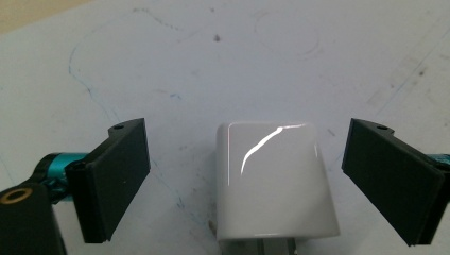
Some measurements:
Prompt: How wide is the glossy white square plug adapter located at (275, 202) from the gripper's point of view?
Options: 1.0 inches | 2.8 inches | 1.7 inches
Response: 1.7 inches

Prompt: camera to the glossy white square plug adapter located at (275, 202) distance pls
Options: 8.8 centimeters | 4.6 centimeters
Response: 8.8 centimeters

